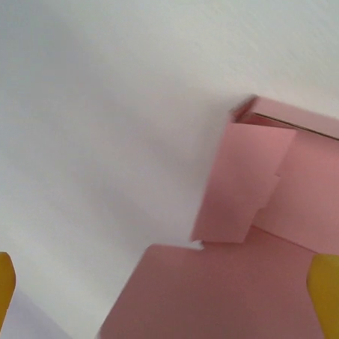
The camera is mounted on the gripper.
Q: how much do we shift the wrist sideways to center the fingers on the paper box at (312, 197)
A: Right by 10 cm.
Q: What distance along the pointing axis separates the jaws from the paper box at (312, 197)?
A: 10 cm.
